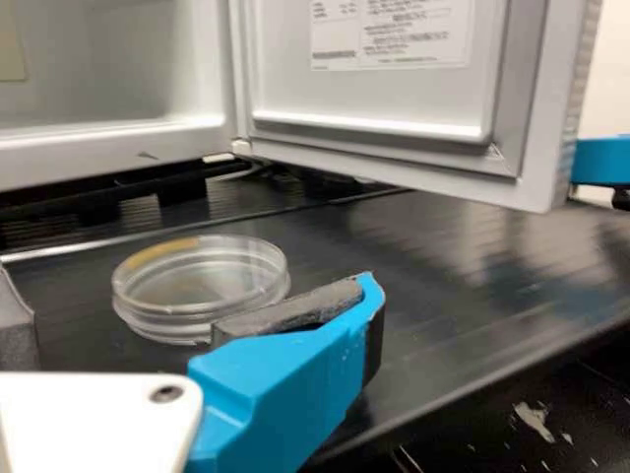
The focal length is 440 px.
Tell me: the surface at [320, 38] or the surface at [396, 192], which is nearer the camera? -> surface at [320, 38]
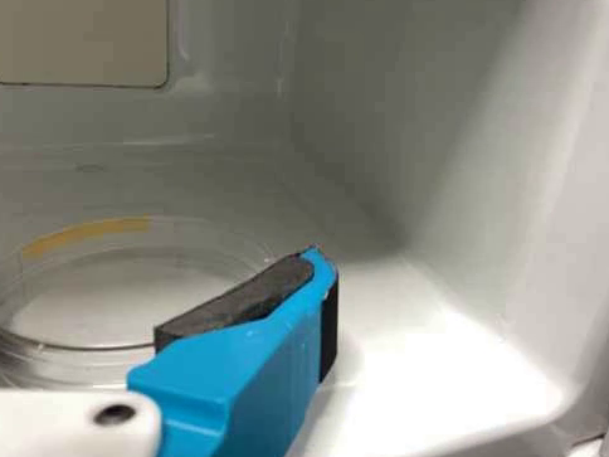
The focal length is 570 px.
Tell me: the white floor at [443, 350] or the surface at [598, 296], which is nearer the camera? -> surface at [598, 296]
